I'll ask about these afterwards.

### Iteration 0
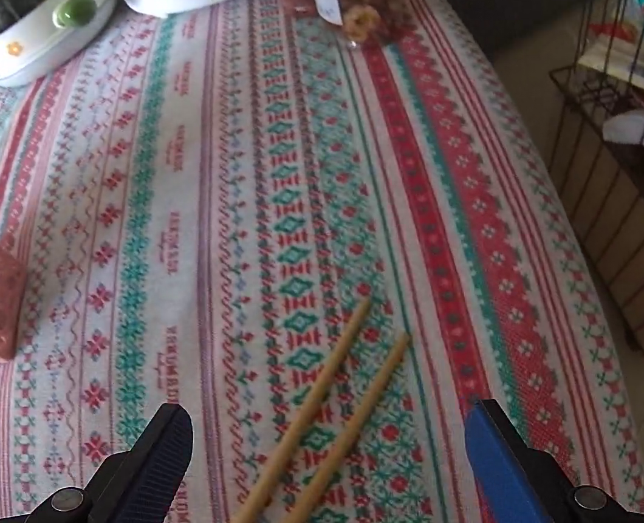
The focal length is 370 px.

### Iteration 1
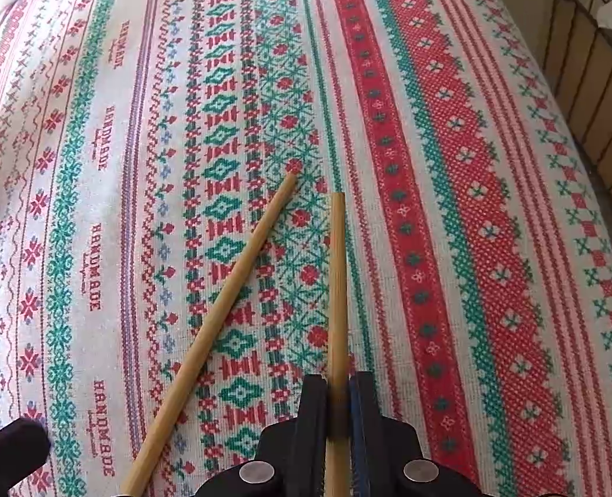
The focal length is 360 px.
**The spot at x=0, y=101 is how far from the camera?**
~10.3 in

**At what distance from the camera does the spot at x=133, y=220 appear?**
~7.4 in

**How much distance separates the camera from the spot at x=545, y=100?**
~6.1 in

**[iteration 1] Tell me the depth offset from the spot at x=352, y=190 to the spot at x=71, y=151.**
~2.2 in

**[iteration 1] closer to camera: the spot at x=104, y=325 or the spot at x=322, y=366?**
the spot at x=322, y=366

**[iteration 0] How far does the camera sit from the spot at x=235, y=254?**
~9.2 in

